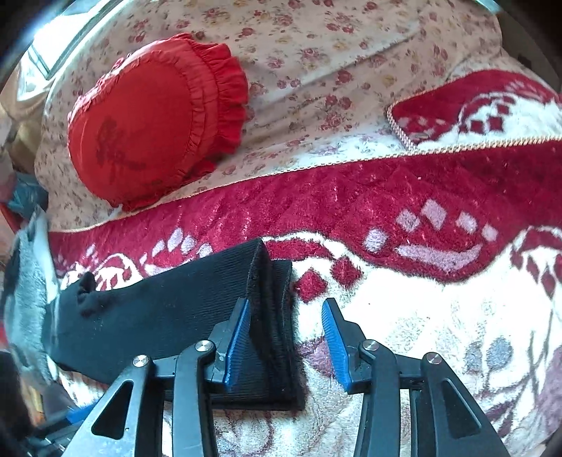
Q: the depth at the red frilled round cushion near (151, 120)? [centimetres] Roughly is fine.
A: 25 cm
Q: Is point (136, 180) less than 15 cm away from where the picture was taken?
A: no
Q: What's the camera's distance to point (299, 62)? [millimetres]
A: 267 mm
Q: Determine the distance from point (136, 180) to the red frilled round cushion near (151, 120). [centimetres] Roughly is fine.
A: 12 cm
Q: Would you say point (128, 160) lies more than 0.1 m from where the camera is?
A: yes
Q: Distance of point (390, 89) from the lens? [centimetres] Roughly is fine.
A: 27 cm
